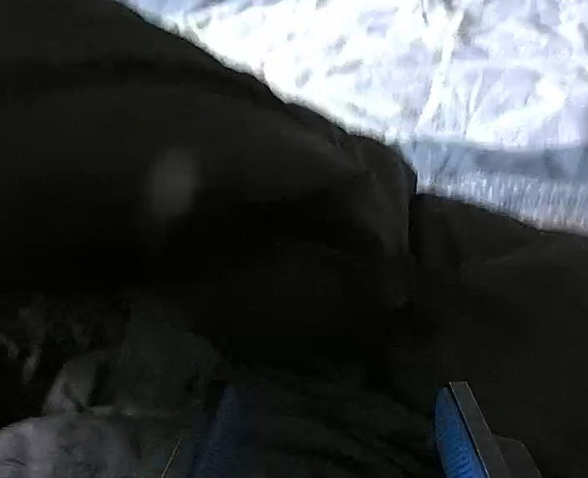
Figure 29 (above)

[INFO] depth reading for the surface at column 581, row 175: 10.9 inches
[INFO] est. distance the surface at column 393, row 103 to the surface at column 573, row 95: 5.5 inches
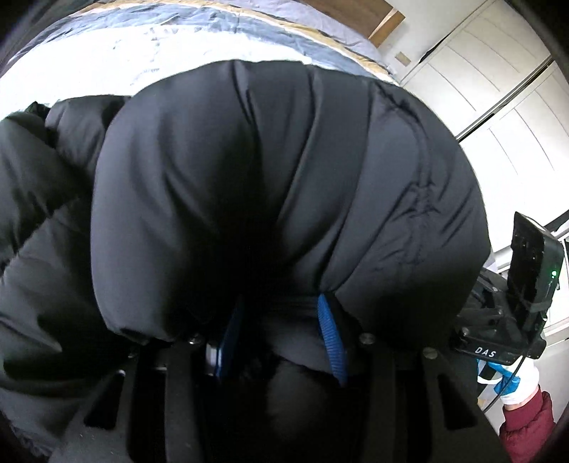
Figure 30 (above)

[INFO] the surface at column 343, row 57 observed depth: 23.5 inches
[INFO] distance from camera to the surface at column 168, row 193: 2.5 inches
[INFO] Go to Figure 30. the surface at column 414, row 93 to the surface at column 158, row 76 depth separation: 44.8 inches
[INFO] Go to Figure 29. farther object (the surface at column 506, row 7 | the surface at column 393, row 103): the surface at column 506, row 7
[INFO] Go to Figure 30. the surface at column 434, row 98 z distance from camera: 45.7 inches
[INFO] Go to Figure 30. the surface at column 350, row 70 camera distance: 20.6 inches
